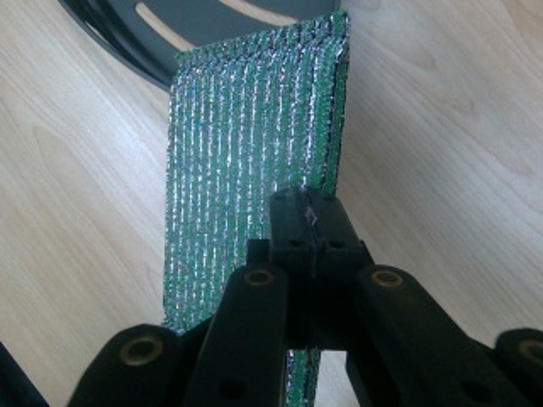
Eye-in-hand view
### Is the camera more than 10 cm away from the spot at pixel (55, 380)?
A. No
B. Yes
B. Yes

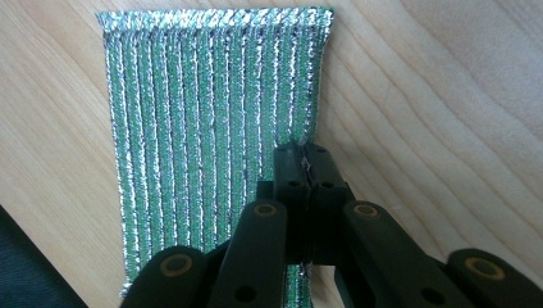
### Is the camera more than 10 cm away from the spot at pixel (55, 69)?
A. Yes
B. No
A. Yes

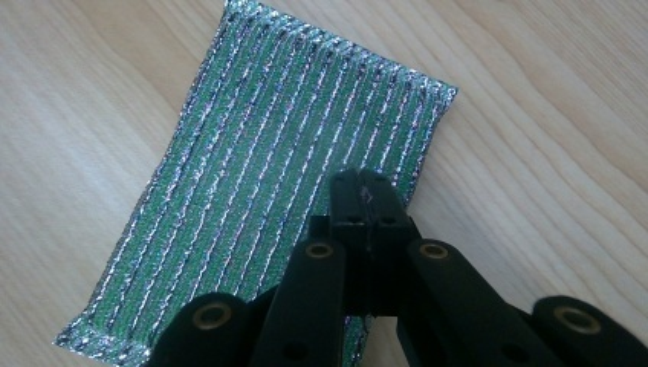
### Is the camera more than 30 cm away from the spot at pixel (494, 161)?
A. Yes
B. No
B. No

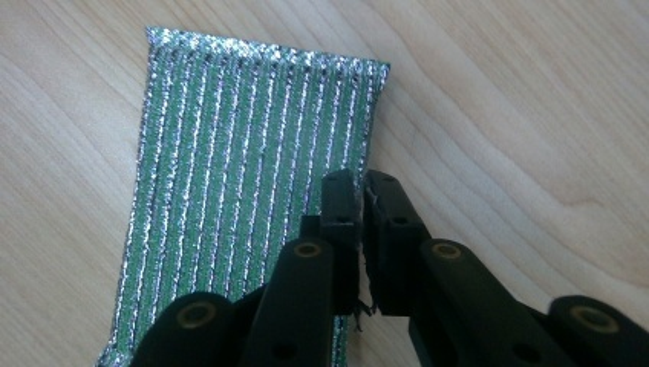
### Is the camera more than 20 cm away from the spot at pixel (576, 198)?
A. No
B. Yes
A. No

